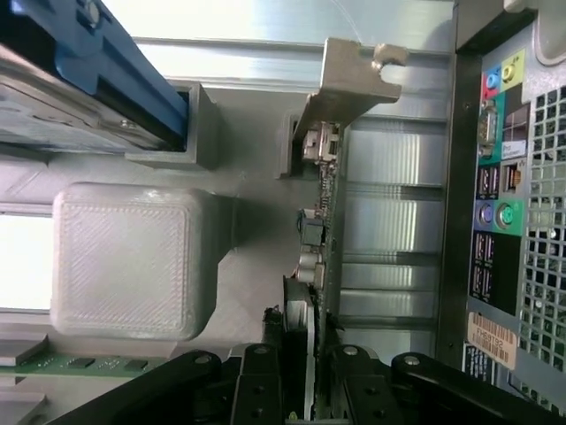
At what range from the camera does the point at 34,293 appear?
184 millimetres

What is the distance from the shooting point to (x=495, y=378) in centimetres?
17.1

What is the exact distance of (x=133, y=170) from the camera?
19.5cm

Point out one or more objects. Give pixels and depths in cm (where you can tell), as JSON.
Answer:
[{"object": "pale printed block", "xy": [133, 260], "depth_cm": 6.0}, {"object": "gpu", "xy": [320, 220]}]

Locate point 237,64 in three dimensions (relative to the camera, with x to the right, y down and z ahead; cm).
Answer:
(-2.6, -8.9, 20.2)

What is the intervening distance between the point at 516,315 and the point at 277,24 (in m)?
0.196

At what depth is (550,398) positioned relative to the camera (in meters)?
0.135

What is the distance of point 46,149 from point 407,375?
0.195m

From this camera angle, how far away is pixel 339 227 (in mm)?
202

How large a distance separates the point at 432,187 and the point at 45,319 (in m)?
0.233

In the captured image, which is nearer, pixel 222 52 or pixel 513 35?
pixel 513 35

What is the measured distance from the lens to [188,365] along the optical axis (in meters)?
0.095

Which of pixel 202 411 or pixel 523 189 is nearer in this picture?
pixel 202 411

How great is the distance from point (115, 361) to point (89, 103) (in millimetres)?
162

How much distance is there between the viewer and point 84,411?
75 mm

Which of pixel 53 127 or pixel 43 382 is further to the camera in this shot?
pixel 43 382

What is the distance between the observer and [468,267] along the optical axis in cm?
19.1

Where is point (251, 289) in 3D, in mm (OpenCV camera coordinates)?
(-18, 42, 200)
